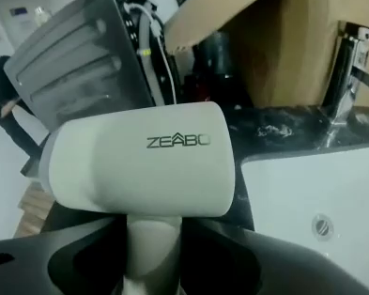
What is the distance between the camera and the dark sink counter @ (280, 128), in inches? 8.3
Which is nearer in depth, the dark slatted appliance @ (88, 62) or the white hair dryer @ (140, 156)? white hair dryer
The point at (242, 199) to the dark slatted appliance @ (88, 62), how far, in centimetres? 42.4
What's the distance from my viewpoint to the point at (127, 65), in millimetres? 301
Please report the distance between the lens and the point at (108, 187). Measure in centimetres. 6.6
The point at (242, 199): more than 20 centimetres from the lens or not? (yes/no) No.
